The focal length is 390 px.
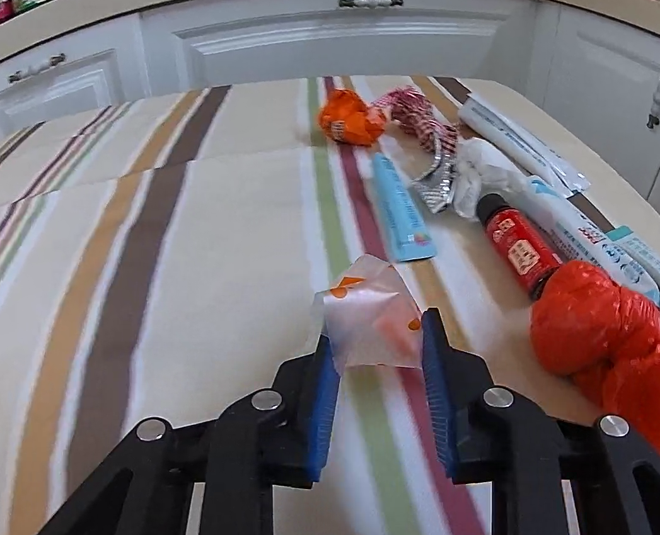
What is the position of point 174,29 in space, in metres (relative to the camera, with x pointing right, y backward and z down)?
(-0.267, -0.505, -0.373)

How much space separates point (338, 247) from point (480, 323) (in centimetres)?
8.4

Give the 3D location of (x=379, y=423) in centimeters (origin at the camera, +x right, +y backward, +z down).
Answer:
(1.7, -13.6, 5.9)

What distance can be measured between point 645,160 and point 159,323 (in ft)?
2.54

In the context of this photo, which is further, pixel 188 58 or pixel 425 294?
pixel 188 58

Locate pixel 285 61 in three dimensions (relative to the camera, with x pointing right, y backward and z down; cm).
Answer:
(-8.6, -60.0, -35.3)

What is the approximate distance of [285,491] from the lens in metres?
0.12

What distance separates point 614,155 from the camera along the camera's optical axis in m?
0.59

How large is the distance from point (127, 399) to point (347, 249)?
13.5 cm

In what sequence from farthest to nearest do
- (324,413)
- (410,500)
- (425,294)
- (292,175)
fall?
(292,175), (425,294), (410,500), (324,413)

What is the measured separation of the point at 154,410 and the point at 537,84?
0.93 meters

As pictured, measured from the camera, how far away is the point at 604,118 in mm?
582

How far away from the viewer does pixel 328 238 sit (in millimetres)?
215

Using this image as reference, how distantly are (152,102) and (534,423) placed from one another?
0.51 m

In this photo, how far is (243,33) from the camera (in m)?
0.55

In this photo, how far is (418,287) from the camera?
0.603 feet

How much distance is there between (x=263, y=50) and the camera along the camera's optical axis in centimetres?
57.4

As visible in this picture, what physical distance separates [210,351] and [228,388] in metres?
0.02

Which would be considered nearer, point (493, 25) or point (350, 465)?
point (350, 465)

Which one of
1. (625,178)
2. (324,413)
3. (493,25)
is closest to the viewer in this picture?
(324,413)

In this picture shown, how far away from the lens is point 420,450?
127 millimetres

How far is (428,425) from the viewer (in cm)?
13.4

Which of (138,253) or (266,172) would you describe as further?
(266,172)
